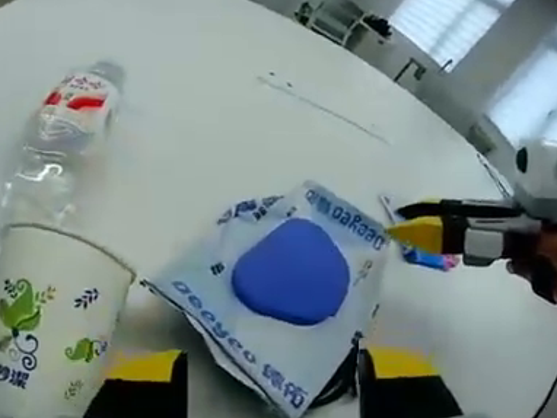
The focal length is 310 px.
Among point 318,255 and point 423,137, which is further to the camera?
point 423,137

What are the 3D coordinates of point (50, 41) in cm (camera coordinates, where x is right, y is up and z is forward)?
(-27.6, 20.8, 25.4)

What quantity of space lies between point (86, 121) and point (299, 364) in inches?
7.63

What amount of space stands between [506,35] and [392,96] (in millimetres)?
2673

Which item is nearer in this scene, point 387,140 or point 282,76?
point 282,76

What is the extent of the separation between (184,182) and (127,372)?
17.7 centimetres

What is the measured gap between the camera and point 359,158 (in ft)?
1.45

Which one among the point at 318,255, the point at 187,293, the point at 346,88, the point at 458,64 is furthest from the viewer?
the point at 458,64

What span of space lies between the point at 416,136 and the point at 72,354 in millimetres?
818

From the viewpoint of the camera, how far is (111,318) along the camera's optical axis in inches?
4.39

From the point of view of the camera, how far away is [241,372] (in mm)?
127

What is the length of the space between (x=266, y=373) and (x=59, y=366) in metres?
0.10

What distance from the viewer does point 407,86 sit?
9.397 feet

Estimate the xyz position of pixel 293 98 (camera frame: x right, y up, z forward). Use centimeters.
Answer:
(2.4, 17.2, 45.5)

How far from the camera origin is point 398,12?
3.53m

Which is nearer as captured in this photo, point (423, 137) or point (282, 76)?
point (282, 76)

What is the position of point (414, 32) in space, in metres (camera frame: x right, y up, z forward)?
(1.778, 2.309, 3.244)

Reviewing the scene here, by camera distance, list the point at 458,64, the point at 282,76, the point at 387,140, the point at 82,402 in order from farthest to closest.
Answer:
the point at 458,64 > the point at 387,140 > the point at 282,76 > the point at 82,402

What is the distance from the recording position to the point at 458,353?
0.29 metres

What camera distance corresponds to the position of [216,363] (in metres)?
0.17

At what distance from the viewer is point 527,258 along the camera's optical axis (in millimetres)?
211

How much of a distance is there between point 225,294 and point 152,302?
0.05 metres

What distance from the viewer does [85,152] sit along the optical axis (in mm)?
166
